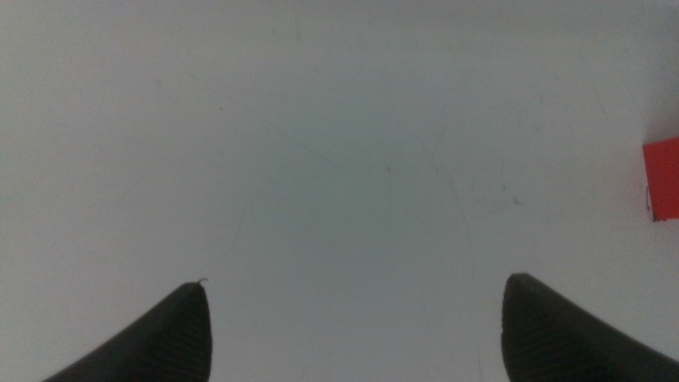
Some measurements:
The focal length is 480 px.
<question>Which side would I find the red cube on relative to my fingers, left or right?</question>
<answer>Right</answer>
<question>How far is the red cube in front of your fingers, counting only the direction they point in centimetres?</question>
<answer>20.3cm</answer>
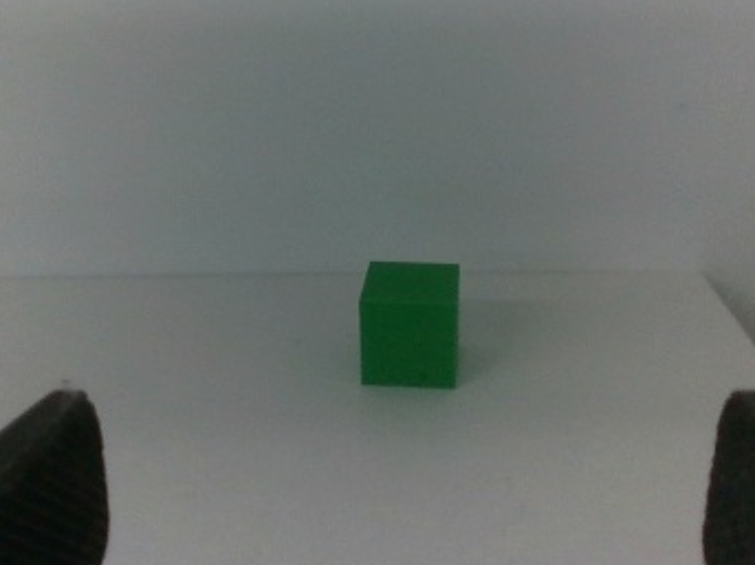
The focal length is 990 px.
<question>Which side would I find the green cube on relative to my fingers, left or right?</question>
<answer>Right</answer>
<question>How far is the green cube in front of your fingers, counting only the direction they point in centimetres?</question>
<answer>39.0cm</answer>
